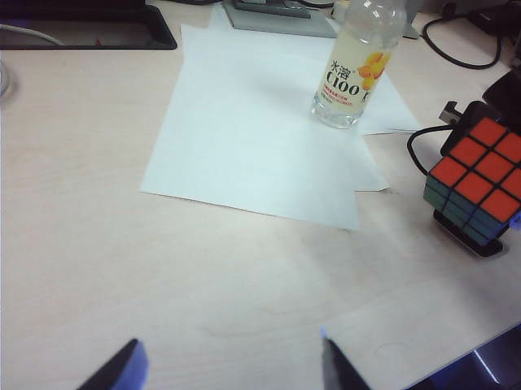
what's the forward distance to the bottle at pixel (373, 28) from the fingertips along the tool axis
344 mm
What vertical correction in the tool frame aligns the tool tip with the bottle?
Up: 47 mm
